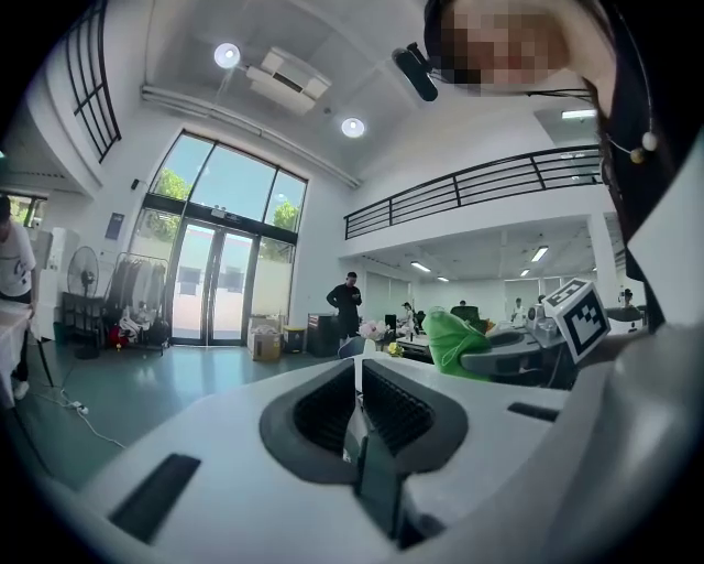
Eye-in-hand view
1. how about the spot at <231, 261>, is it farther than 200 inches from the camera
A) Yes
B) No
B
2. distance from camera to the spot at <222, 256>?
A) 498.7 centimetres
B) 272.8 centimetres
B
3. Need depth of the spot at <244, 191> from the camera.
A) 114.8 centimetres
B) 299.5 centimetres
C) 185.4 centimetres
B
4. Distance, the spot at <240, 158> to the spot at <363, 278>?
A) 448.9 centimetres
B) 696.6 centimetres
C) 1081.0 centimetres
A
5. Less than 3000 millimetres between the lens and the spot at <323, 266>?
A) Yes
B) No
B
